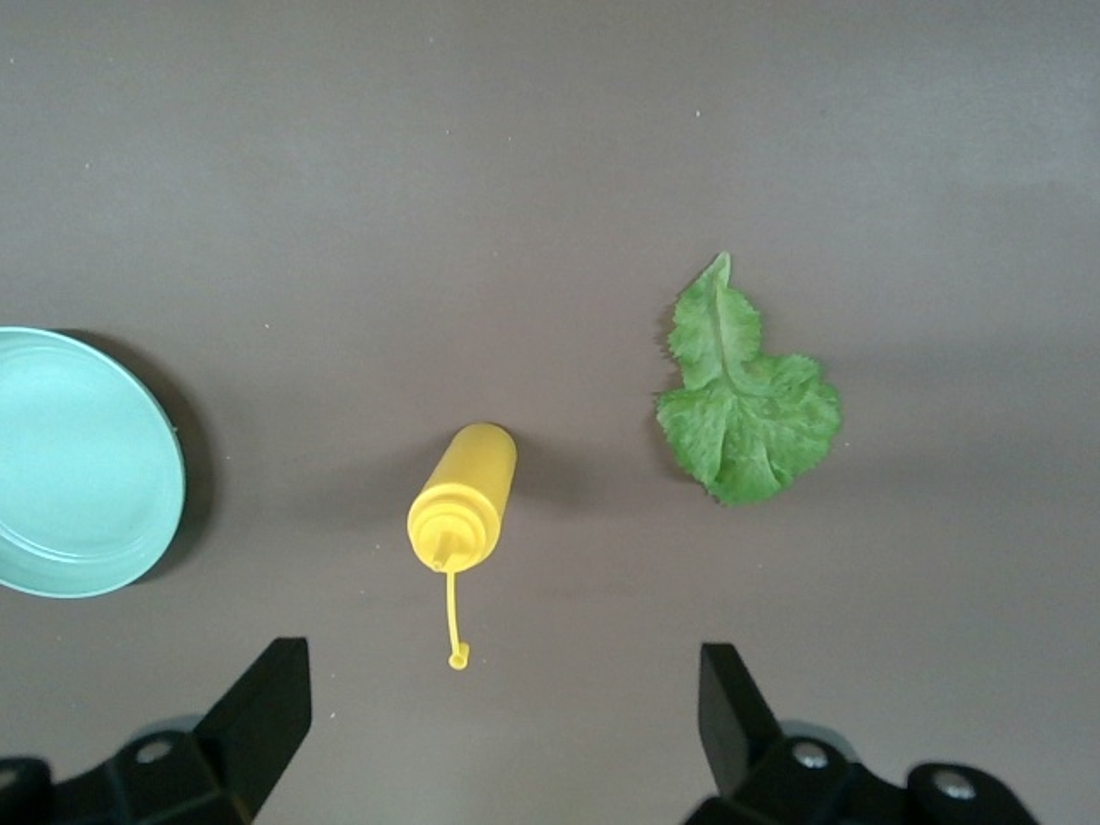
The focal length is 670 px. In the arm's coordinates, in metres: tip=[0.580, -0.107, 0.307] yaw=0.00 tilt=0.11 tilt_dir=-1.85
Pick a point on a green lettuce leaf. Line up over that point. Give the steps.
Green lettuce leaf: at (750, 421)
Where the gripper would land: (547, 404)
Error right in the picture: about 0.140 m
Error up in the picture: about -0.011 m
Picture right, in the arm's axes = (cos(yaw), sin(yaw)) = (cos(0.00), sin(0.00)) = (1.000, 0.000)
Picture up, in the arm's axes = (-sin(yaw), cos(yaw)) = (0.000, 1.000)
Move = error right * picture right + error up * picture up = 0.140 * (1.000, 0.000) + (-0.011) * (0.000, 1.000) = (0.140, -0.011) m
New position = tip + move = (0.580, -0.107) + (0.140, -0.011) = (0.720, -0.118) m
Length of the move = sqrt(0.140^2 + (-0.011)^2) = 0.140 m
Lined up before moving (within 0.02 m)? 0.140 >= 0.02, so no
